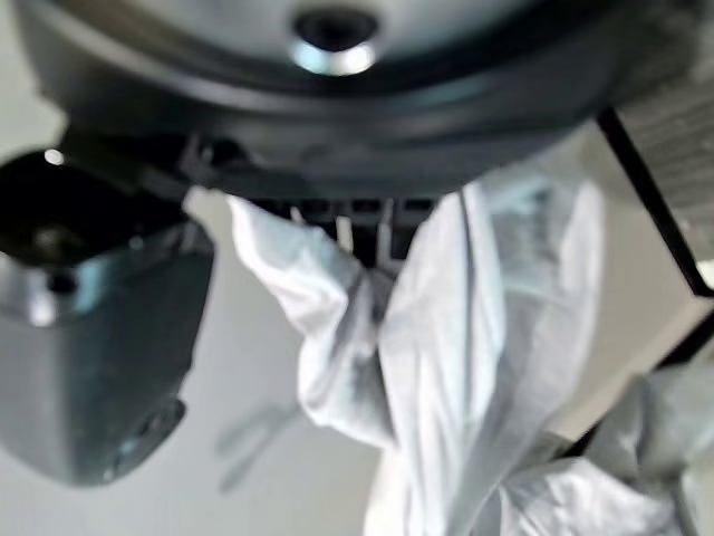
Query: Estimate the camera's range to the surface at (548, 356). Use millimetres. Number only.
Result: 199
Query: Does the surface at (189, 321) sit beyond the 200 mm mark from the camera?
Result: No.
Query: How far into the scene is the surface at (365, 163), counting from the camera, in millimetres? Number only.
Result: 63
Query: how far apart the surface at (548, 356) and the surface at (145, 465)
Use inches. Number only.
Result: 24.4
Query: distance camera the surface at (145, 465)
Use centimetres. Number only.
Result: 54.0
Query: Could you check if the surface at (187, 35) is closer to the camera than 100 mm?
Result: Yes.
